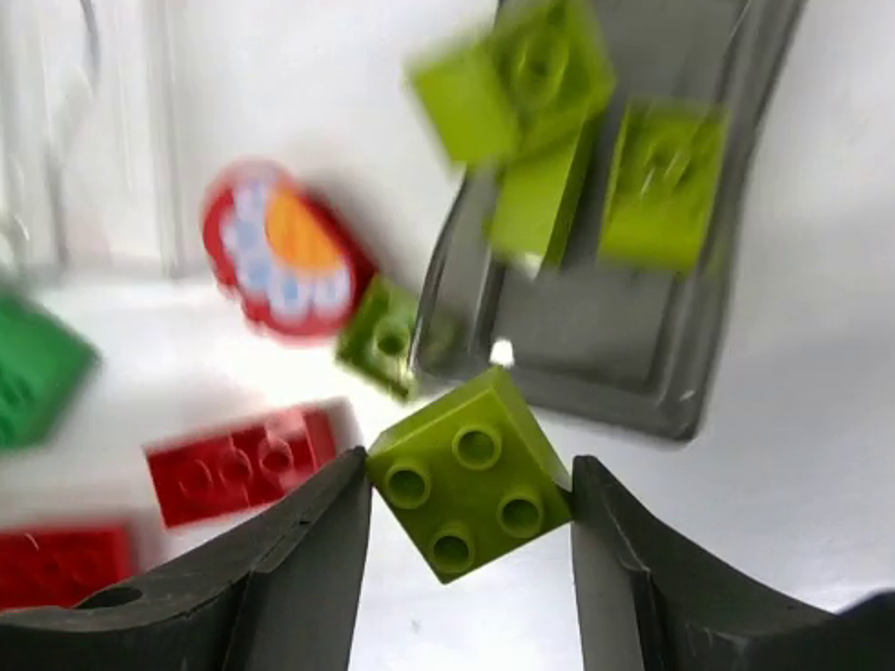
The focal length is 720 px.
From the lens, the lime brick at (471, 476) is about 138 millimeters away.
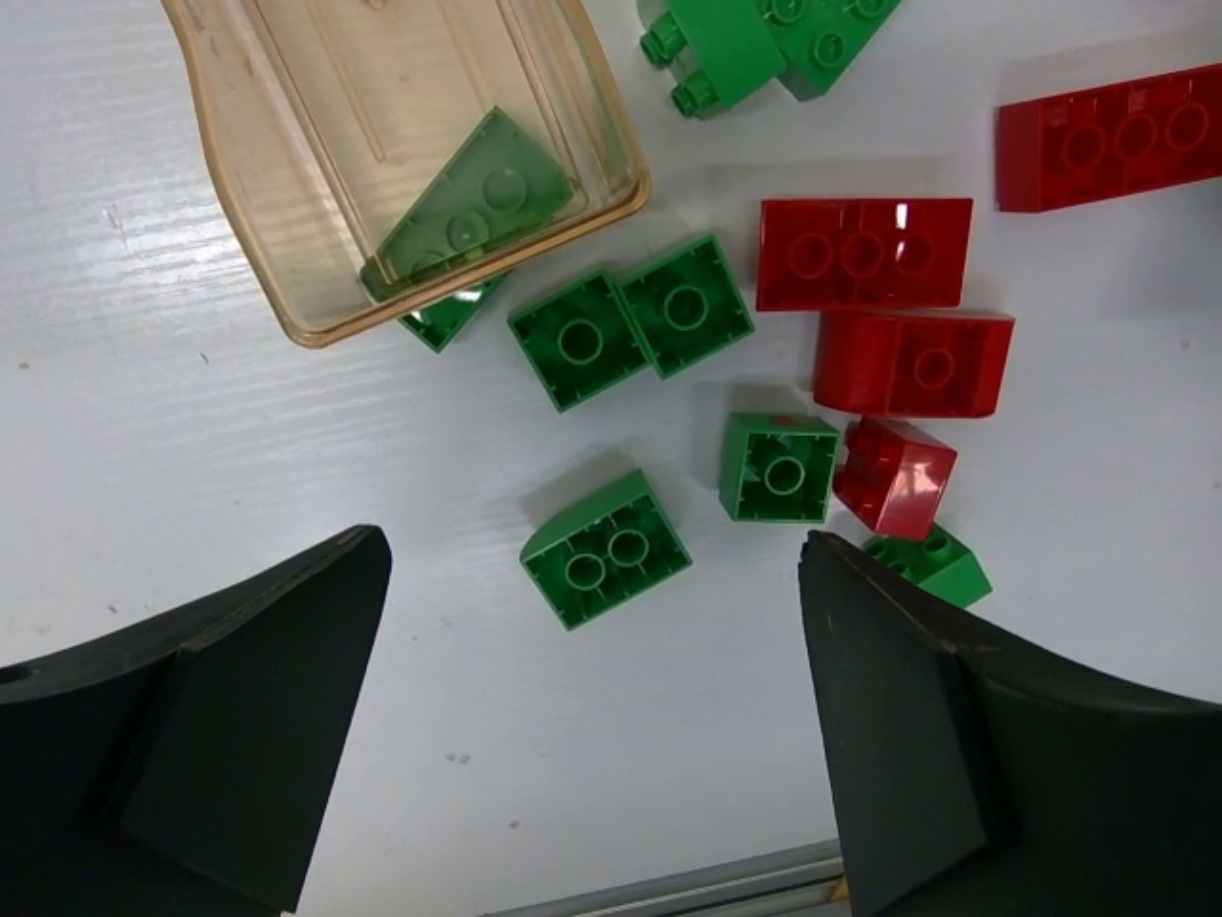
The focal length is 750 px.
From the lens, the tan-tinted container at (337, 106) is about 209 millimeters away.
